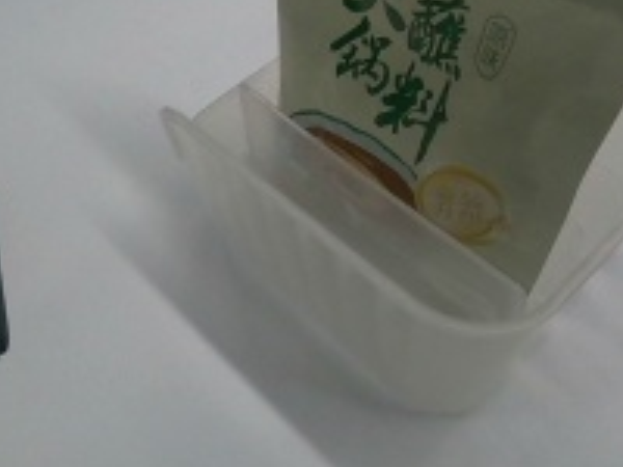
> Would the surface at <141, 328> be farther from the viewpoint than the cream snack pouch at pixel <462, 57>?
yes
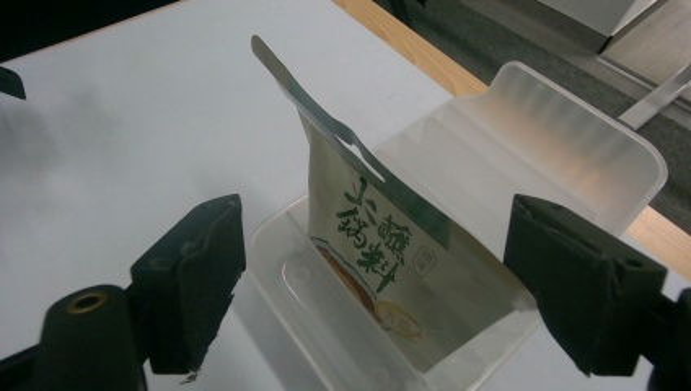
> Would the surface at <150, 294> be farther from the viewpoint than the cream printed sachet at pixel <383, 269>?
no
